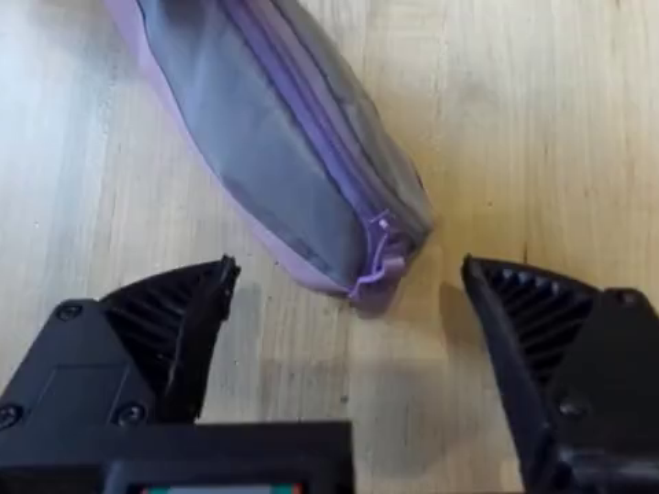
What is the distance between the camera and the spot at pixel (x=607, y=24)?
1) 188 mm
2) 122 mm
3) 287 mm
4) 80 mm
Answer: 3)
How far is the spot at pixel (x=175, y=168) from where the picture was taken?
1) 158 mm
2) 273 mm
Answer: 2)
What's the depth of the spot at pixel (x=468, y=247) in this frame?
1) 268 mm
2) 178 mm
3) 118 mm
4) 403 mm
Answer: 1)
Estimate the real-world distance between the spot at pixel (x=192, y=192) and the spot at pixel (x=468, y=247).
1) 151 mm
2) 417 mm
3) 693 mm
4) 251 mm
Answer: 1)
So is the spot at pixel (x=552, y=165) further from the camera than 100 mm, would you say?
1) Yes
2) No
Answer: 1)
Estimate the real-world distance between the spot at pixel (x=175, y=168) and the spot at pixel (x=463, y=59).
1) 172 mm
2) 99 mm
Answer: 1)
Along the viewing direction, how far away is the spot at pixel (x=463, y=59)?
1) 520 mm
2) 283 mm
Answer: 2)
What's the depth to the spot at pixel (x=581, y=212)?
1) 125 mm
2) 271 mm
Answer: 2)
